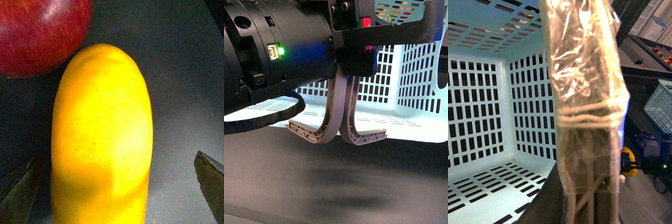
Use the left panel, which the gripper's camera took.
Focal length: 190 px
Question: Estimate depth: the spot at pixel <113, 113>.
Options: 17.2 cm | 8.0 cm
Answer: 8.0 cm

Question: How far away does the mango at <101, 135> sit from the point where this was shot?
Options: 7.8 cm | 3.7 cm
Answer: 7.8 cm

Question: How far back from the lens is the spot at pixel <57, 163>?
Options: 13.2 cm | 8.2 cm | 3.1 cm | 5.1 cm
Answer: 8.2 cm

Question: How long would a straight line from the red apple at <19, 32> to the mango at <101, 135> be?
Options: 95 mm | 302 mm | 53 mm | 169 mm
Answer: 53 mm

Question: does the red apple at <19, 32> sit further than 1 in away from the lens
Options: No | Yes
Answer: Yes

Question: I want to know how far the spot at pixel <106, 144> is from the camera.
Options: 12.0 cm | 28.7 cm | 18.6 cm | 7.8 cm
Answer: 7.8 cm

